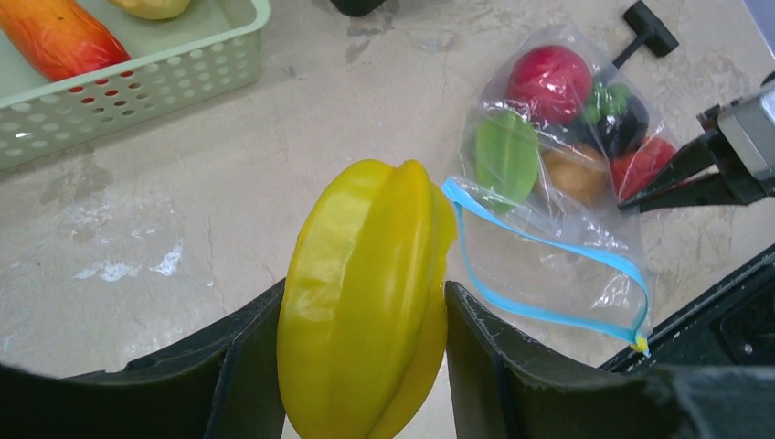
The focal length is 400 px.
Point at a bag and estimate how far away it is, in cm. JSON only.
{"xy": [566, 145], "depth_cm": 35.4}
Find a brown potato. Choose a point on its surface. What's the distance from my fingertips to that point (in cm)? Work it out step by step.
Where the fingertips would meet: at (373, 286), depth ≈ 14.8 cm
Brown potato: at (577, 173), depth ≈ 34.3 cm
Forward = object depth - fingertip depth = 34.3 - 14.8 = 19.5 cm
Right of the fingertips ≈ 16.8 cm
Down from the fingertips ≈ -6.6 cm
Straight-line distance = sqrt(forward^2 + right^2 + down^2) = sqrt(19.5^2 + 16.8^2 + (-6.6)^2) = 26.6 cm
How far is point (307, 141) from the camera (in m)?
0.346
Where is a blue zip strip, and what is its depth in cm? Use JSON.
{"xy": [534, 311], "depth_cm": 36.7}
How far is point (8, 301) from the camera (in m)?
0.269
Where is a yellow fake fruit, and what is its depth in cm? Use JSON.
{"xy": [362, 326], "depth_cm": 10.7}
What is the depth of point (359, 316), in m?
0.108
